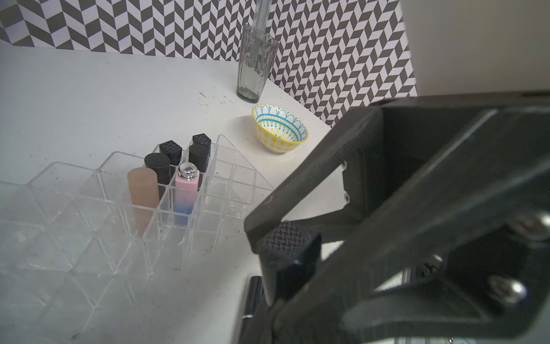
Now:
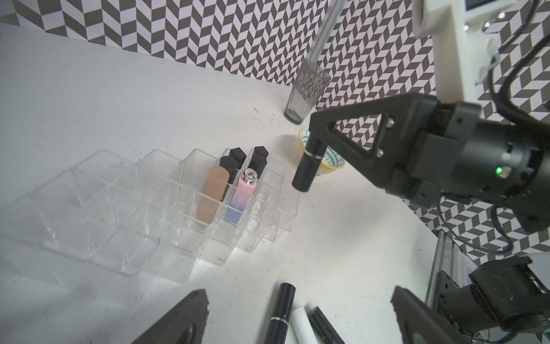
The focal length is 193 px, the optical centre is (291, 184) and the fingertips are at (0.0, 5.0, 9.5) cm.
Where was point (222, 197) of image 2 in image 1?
[157, 202]
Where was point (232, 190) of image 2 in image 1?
[170, 191]
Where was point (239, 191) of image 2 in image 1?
[180, 191]
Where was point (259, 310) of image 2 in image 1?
[229, 311]
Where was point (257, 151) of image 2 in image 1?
[196, 141]
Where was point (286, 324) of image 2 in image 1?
[258, 320]
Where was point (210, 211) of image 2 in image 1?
[145, 221]
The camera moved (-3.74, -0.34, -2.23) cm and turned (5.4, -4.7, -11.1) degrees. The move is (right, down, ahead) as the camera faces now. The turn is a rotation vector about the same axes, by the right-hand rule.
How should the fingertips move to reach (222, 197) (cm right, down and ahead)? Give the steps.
Match in image 1: (157, 202)
Lens distortion: small
With the camera's turn undone = (157, 202) rotated by (-5.4, 4.7, 11.1) degrees = (176, 195)
Shift in x = 176 - 222 = -46 px
Pixels from centre = 176 - 291 = -115 px
Depth = (focal length × move right - pixels from centre × move ahead) / shift = (193 × (-3.74) - (-115) × (-2.23)) / (-46) = (-721.82 - 256.45) / (-46) = -978.27 / (-46) = 21.3 cm
Right of the camera ≈ -7.7 cm
Down from the camera ≈ 1.3 cm
From the fingertips = (right, down, depth) - fingertips = (-7.7, 1.3, 21.3) - (0.0, 5.0, 9.5) = (-7.7, -3.7, 11.8) cm
Would the fingertips close on that exact spot? no
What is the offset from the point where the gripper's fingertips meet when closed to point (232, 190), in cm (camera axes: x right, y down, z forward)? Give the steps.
Match in image 1: (170, 191)
Lens distortion: small
With the camera's turn undone = (170, 191) rotated by (-5.4, 4.7, 11.1) degrees = (190, 187)
Shift in x = 190 - 232 = -42 px
Pixels from centre = 190 - 291 = -101 px
Depth = (focal length × move right - pixels from centre × move ahead) / shift = (193 × (-3.74) - (-101) × (-2.23)) / (-42) = (-721.82 - 225.23) / (-42) = -947.05 / (-42) = 22.5 cm
Right of the camera = (x - centre x) × depth / focal length = (232 - 291) × 22.5 / 193 = -6.9 cm
Down from the camera = (y - centre y) × depth / focal length = (190 - 184) × 22.5 / 193 = 0.7 cm
From the fingertips = (right, down, depth) - fingertips = (-6.9, 0.7, 22.5) - (0.0, 5.0, 9.5) = (-6.9, -4.3, 13.0) cm
Would the fingertips close on that exact spot? no
